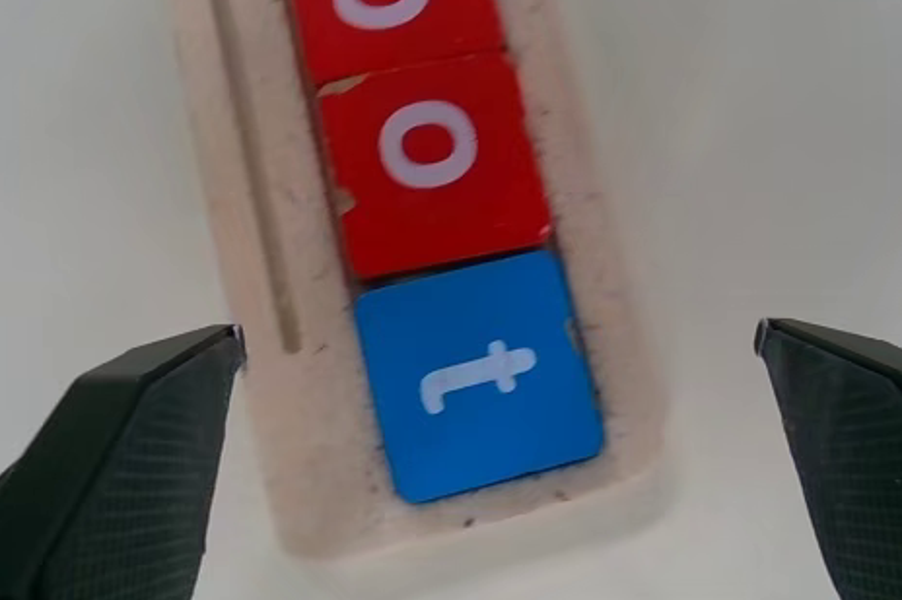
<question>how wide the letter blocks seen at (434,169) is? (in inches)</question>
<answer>roughly 1.2 inches</answer>
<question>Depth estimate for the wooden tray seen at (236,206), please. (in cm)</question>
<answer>roughly 12.4 centimeters</answer>
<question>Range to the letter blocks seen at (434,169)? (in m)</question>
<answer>roughly 0.118 meters</answer>
